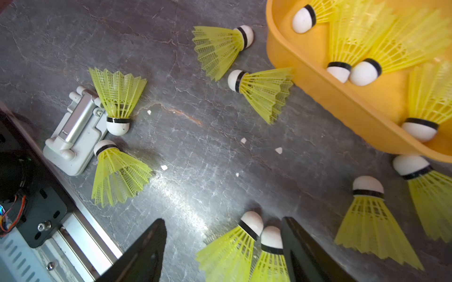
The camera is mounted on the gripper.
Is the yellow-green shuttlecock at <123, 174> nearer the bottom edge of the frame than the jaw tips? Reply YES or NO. NO.
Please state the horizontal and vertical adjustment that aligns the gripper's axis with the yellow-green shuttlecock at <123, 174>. Left 137 mm and down 50 mm.
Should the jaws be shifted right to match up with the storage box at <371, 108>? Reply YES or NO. YES.
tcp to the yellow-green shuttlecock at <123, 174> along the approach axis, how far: 108 mm.
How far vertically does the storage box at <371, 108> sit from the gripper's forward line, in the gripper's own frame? Up 45 mm.
